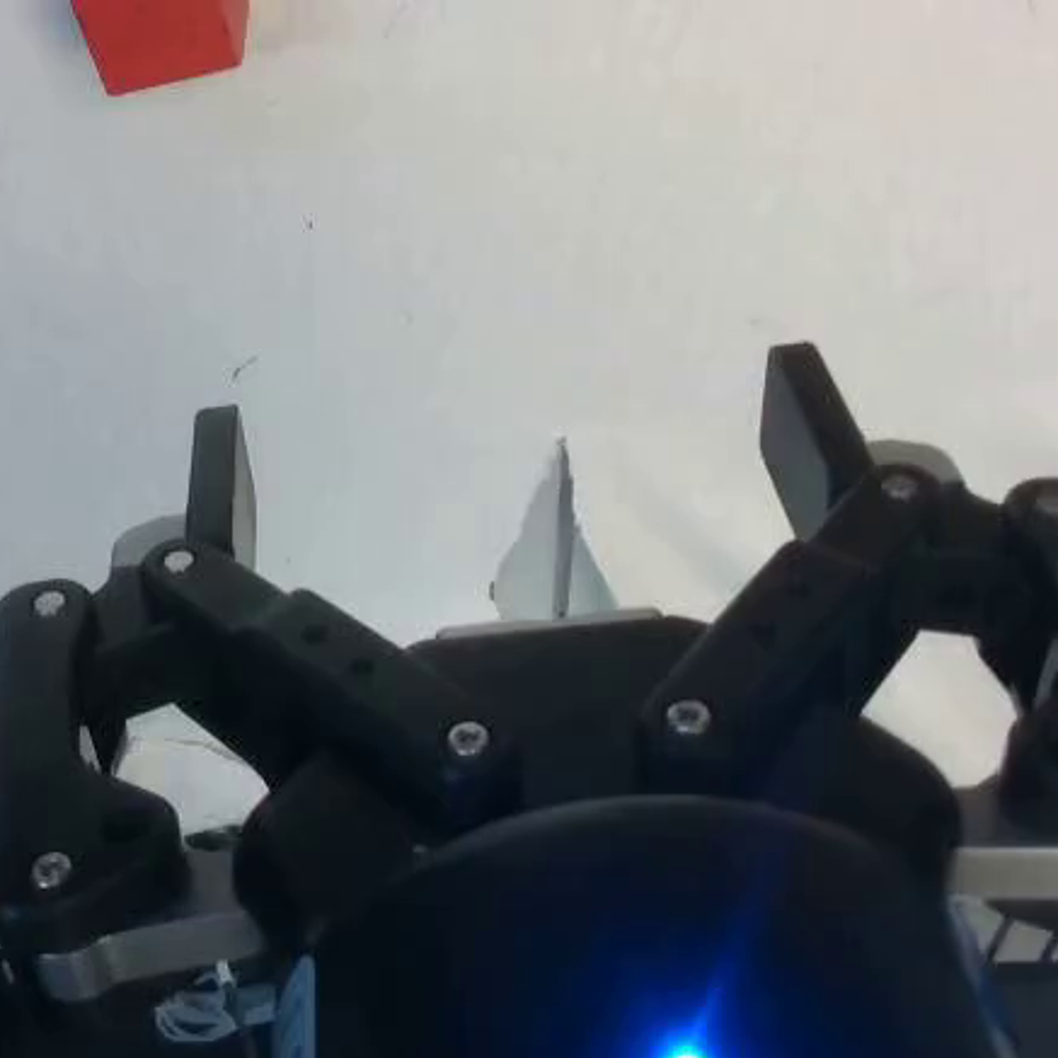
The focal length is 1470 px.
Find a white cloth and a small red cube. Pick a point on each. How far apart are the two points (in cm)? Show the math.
White cloth: pixel (514, 219), depth ≈ 60.7 cm
Small red cube: pixel (163, 37), depth ≈ 49.8 cm
Gap across the image ≈ 13.6 cm
Depth gap = 60.7 - 49.8 = 10.9 cm
Distance = √(gap across the image² + depth gap²) = √(13.6² + 10.9²) = 17.4 cm
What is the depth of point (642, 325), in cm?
64.5
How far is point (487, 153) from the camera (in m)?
0.585
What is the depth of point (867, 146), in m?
0.581
